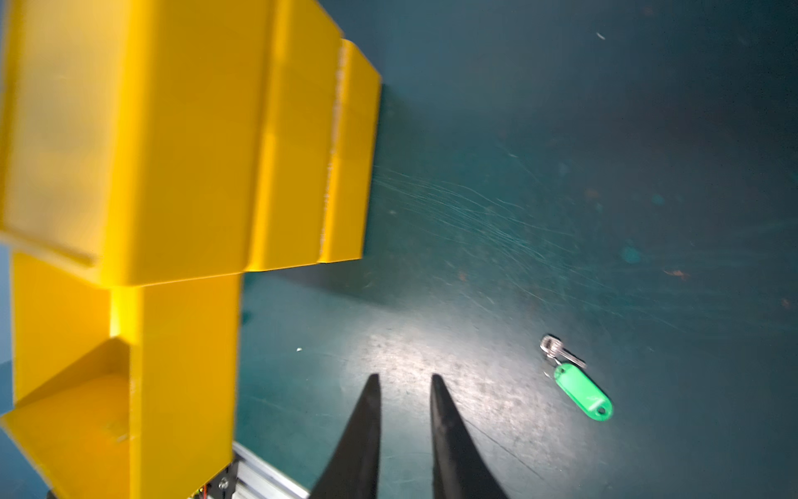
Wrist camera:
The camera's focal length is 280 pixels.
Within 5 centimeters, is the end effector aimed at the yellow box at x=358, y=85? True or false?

false

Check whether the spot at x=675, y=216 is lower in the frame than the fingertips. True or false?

false

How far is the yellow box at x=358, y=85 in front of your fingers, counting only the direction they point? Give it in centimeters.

about 25.5 centimeters

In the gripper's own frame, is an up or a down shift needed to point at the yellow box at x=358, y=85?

up

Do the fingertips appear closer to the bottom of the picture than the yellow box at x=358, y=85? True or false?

true

